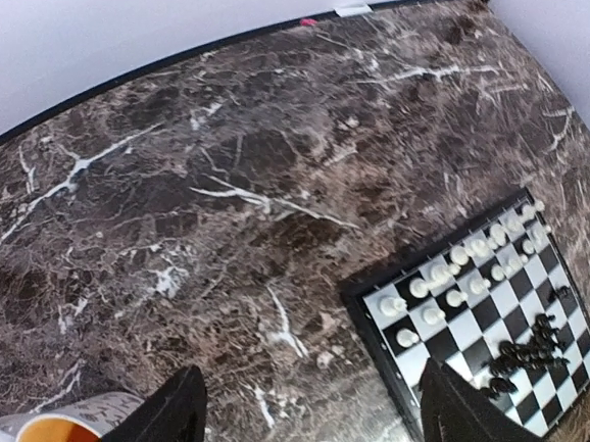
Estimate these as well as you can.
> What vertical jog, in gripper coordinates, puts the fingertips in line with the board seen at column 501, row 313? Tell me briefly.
Move 15.3 centimeters down.
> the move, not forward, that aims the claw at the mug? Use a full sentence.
Lining up the fingers on the mug means moving them 13.2 centimeters left and 9.4 centimeters down.
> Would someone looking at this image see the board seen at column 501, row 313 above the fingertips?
Yes.
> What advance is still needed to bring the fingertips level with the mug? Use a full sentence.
In the pointing direction, the distance still to close between the jaws and the mug is 2.0 centimeters.
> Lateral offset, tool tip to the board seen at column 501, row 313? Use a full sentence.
Measured left/right from the fingertips, the board sits 20.4 centimeters right.
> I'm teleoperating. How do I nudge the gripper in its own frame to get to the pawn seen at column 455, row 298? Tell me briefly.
You'd move 14.4 centimeters right, 13.0 centimeters down and 18.5 centimeters forward.
